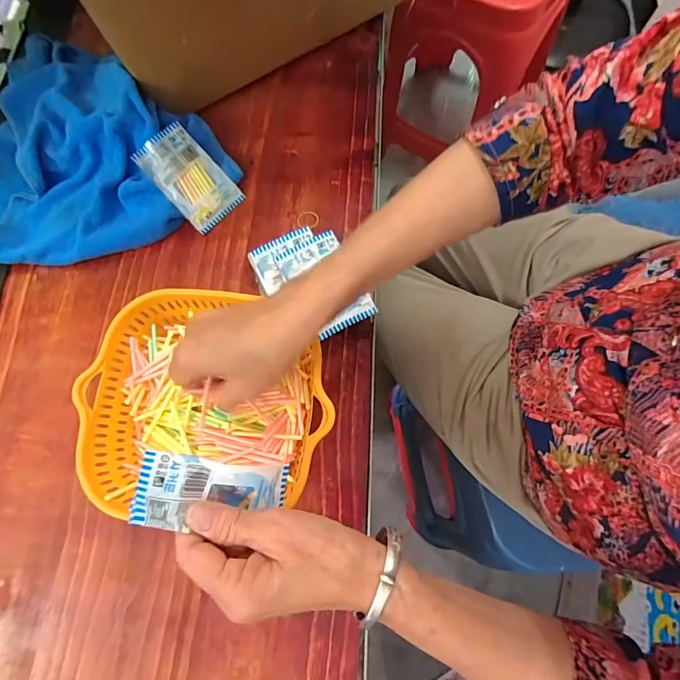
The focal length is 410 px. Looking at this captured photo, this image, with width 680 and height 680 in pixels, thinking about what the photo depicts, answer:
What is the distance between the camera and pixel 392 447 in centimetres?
94.7

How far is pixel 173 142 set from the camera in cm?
43.8

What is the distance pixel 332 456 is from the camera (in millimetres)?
393

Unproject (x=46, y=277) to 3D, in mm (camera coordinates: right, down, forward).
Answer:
(-329, -70, 454)

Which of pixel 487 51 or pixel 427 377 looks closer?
pixel 427 377

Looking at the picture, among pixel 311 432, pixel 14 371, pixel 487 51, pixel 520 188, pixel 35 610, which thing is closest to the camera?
pixel 520 188

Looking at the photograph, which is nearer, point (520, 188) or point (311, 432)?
point (520, 188)

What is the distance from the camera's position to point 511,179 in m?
0.261

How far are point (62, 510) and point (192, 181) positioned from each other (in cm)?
36.1

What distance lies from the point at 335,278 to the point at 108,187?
33.2 centimetres

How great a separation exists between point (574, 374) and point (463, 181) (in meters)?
0.201

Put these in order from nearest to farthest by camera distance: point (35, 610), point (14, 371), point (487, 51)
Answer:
1. point (35, 610)
2. point (14, 371)
3. point (487, 51)

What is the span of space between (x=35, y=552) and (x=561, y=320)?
1.777 feet

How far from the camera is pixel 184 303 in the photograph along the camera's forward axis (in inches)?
14.65

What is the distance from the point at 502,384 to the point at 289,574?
11.15 inches

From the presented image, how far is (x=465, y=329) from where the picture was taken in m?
0.463

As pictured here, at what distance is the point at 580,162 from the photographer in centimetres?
25.8

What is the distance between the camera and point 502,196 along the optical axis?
267 millimetres

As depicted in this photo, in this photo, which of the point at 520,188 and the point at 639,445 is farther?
the point at 520,188

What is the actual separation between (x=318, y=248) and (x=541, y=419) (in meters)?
0.271

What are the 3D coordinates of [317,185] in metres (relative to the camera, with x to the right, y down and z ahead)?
(-0.026, -0.177, 0.465)

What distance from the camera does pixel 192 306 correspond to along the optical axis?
0.374 metres

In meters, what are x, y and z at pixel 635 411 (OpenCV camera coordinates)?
(0.177, 0.043, 0.242)
